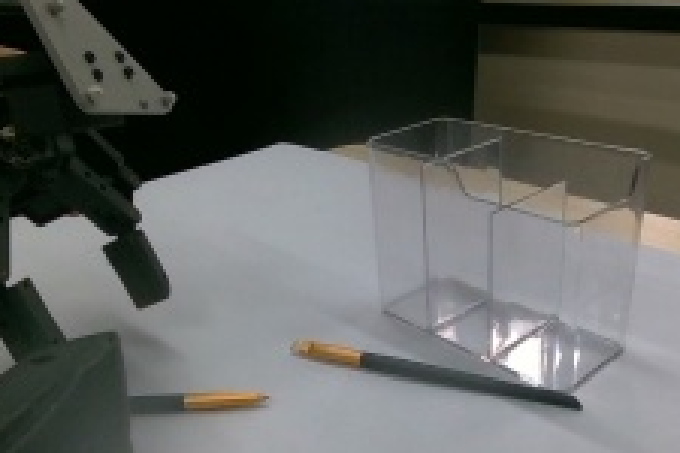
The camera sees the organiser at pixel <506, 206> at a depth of 28 cm.
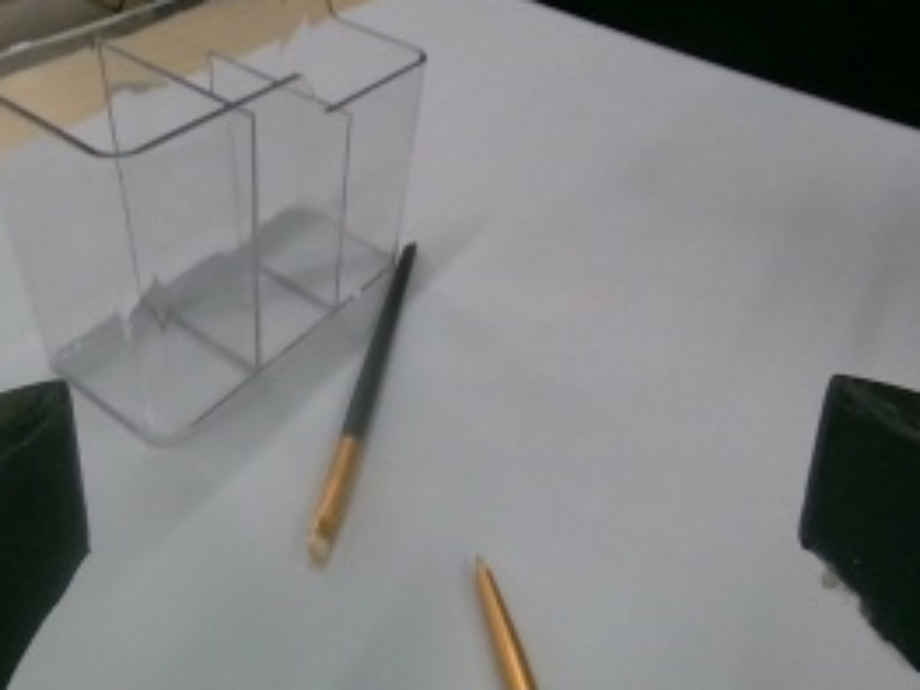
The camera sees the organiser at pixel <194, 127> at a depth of 17 cm.
